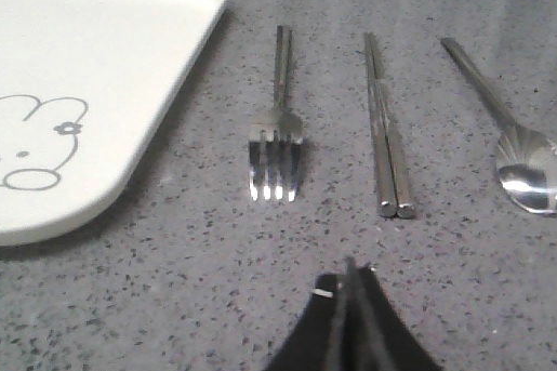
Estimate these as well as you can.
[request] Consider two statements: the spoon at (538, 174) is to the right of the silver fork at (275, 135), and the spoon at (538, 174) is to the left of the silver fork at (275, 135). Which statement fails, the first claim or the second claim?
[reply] The second claim.
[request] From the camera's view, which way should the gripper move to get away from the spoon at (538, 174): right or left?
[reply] Left.
